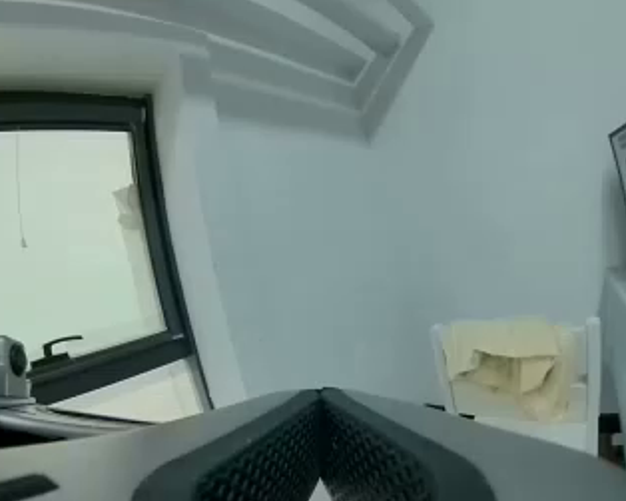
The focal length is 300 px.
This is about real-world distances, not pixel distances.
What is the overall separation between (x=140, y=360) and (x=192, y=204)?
1.694 feet

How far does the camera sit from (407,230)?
1.49 metres

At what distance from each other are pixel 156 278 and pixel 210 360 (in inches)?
12.85

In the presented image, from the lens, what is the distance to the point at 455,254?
4.374ft

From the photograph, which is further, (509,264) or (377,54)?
(377,54)

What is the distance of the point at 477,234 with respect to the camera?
1.25m

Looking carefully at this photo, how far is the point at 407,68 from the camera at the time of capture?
133.6 cm

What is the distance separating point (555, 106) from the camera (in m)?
0.92

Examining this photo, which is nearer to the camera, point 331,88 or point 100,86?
point 100,86

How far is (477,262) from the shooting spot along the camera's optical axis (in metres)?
1.26

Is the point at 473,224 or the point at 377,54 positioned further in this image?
the point at 377,54

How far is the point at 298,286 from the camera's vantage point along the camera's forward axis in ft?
3.50

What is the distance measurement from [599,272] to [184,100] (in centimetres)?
159.8

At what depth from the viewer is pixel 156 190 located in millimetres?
969

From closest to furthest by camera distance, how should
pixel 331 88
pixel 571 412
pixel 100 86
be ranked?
pixel 571 412, pixel 100 86, pixel 331 88

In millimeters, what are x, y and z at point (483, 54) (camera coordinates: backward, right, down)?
(-1071, 747, -860)

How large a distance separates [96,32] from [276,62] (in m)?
0.74

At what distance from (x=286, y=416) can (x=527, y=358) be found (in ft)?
1.86

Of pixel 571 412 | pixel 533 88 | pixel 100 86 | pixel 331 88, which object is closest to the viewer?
pixel 571 412

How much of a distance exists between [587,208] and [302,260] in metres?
1.14

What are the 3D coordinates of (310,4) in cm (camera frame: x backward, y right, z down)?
(-98.9, -1.7, -96.7)

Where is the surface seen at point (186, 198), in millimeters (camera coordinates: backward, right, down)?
(-844, -373, -151)

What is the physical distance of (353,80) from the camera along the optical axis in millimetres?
1561
